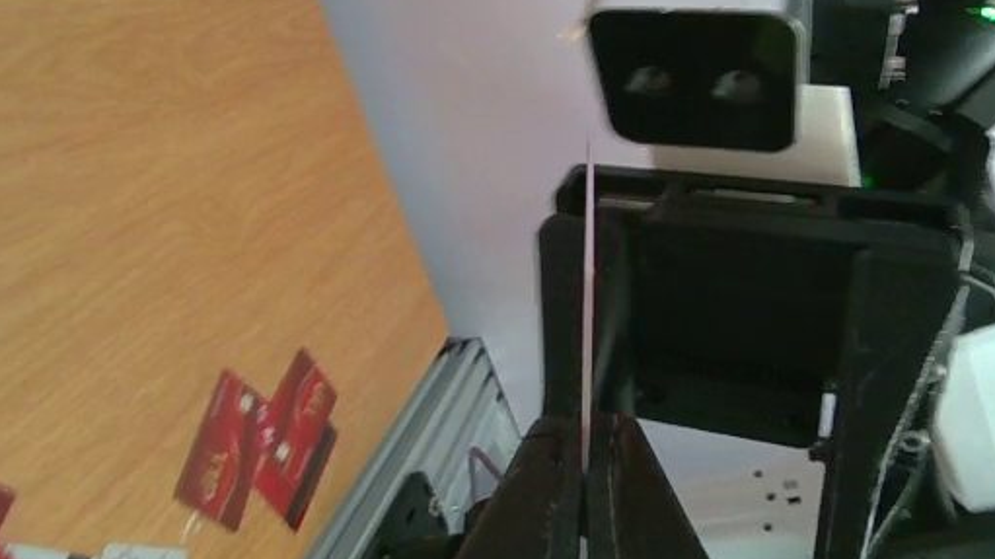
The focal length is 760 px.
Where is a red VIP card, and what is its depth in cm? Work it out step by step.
Position in the image: (300, 435)
Edge pixels: (269, 501), (322, 373)
Apparent size = sqrt((322 - 269)^2 + (501 - 373)^2) = 139 px
Physical size: about 10.1 cm
Depth = focal length * physical size / apparent size = 760 * 10.1 / 139 = 55.2 cm
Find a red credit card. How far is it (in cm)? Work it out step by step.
Position in the image: (215, 484)
Edge pixels: (204, 513), (252, 391)
Apparent size = sqrt((252 - 204)^2 + (513 - 391)^2) = 131 px
Physical size: about 7.9 cm
Depth = focal length * physical size / apparent size = 760 * 7.9 / 131 = 45.8 cm
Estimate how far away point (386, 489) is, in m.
0.61
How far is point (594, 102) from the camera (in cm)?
74.8
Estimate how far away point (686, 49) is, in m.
0.15
